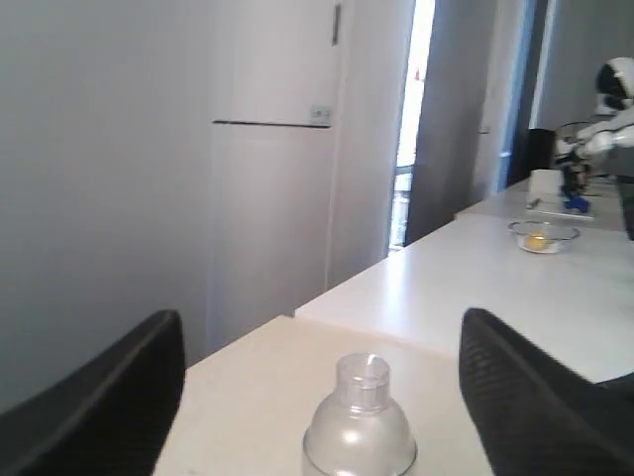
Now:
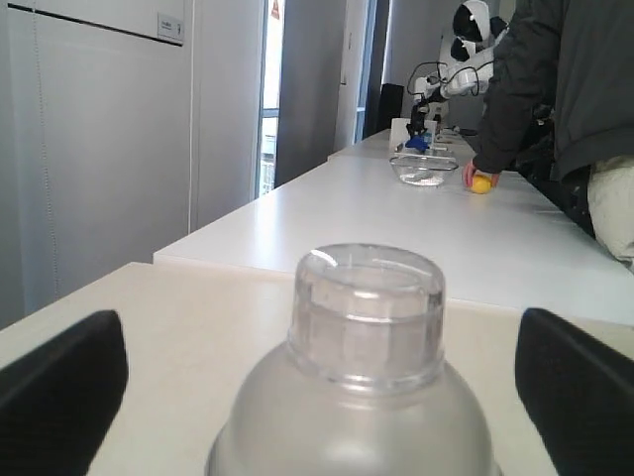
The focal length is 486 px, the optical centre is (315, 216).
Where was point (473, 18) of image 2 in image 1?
[617, 76]
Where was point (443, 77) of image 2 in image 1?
[580, 138]
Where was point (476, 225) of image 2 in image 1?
[581, 300]
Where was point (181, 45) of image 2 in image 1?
[329, 127]
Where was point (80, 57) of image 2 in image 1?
[254, 149]
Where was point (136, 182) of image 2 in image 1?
[288, 240]
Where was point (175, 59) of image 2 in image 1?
[323, 140]
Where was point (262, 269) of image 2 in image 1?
[373, 328]
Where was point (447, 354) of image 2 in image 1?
hidden
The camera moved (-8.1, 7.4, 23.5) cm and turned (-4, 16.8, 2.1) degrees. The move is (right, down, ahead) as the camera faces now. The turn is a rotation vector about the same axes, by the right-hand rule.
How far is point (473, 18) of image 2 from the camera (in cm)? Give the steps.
In image 1: (617, 76)
Lens distortion: small
Corrected for the turn = (617, 76) rotated by (4, -16.8, -2.1) degrees = (445, 50)
Parallax in y = 50 - 18 = 32 px
Pixels from centre = 50 - 216 = -166 px
Depth = (focal length * move down - pixels from centre * move ahead) / parallax = (486 * 7.4 - (-166) * 23.5) / 32 = (3596.4 - (-3901)) / 32 = 7497.4 / 32 = 234.3 cm
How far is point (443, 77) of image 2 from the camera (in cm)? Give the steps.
In image 1: (580, 138)
Lens distortion: small
Corrected for the turn = (580, 138) rotated by (4, -16.8, -2.1) degrees = (416, 106)
Parallax in y = 106 - 77 = 29 px
Pixels from centre = 106 - 216 = -110 px
Depth = (focal length * move down - pixels from centre * move ahead) / parallax = (486 * 7.4 - (-110) * 23.5) / 29 = (3596.4 - (-2585)) / 29 = 6181.4 / 29 = 213.2 cm
